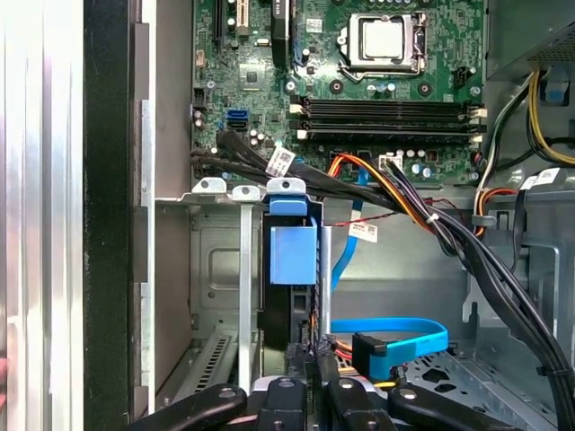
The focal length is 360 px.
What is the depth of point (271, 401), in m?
0.101
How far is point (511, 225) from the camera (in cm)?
25.3
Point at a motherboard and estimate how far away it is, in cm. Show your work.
Location: (374, 80)
Opposite edges: (192, 93), (481, 93)
Apparent size = 481 - 192 = 289 px
Actual size ≈ 24.0 cm
Distance from the camera = focal length × actual size / apparent size = 360 × 24.0 / 289 = 29.9 cm
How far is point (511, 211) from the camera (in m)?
0.255
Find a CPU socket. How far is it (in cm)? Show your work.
Location: (380, 44)
Opposite edges: (340, 47), (424, 46)
Apparent size = √((424 - 340)² + (47 - 46)²) = 84 px
Actual size ≈ 7.1 cm
Distance from the camera = focal length × actual size / apparent size = 360 × 7.1 / 84 = 30.4 cm
